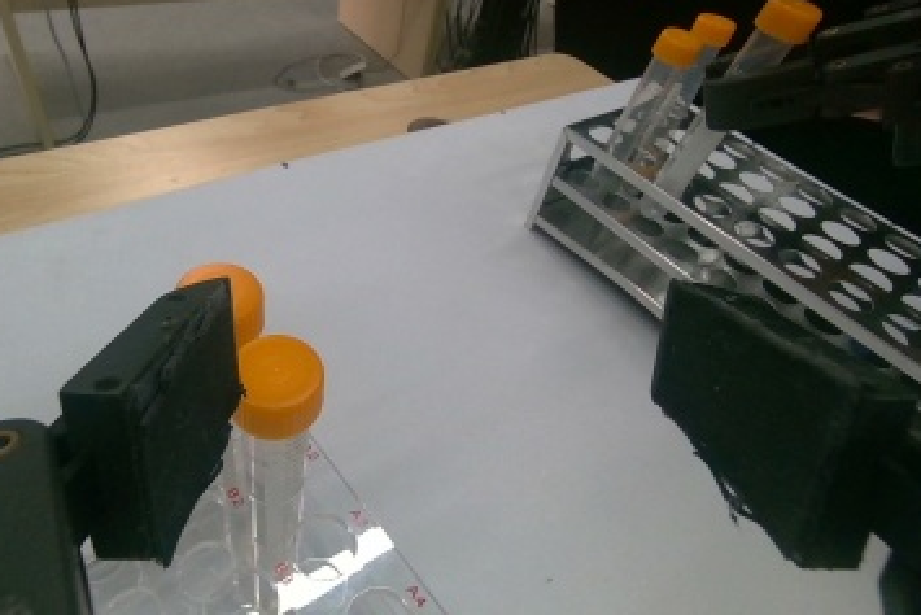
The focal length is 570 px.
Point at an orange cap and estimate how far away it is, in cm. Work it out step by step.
Pixel: (276, 413)
Edges: (278, 336), (278, 437)
Size in pixels = 437 − 336 = 101 px
True size ≈ 2.2 cm
Distance = focal length × true size ÷ size in pixels = 570 × 2.2 ÷ 101 = 12.4 cm
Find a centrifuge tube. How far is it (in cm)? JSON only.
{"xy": [647, 115], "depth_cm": 31.0}
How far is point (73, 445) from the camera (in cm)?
6.4
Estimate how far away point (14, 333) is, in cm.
25.7
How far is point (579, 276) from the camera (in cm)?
34.1
